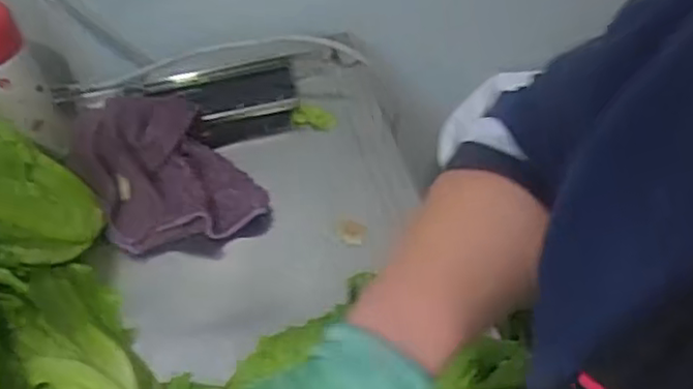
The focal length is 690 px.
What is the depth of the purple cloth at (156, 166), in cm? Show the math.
Endpoints: (75, 123), (261, 230)
Physical span ≈ 18.7 cm
Apparent span = sqrt((261 - 75)^2 + (230 - 123)^2) = 215 px
Depth = focal length * physical span / apparent span = 690 * 18.7 / 215 = 60.0 cm
